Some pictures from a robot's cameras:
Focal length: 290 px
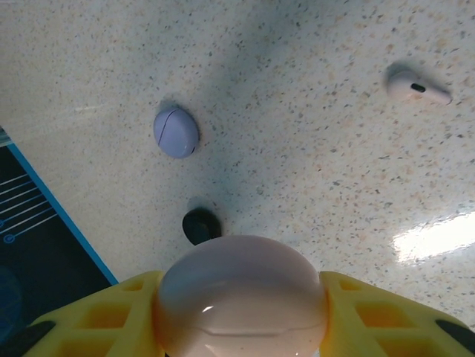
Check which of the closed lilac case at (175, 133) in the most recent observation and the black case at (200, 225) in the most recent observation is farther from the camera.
the black case
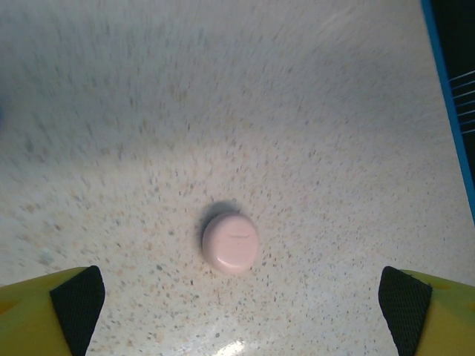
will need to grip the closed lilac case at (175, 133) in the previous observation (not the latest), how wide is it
4.8 cm
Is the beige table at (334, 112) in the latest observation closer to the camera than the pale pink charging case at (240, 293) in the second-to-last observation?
no
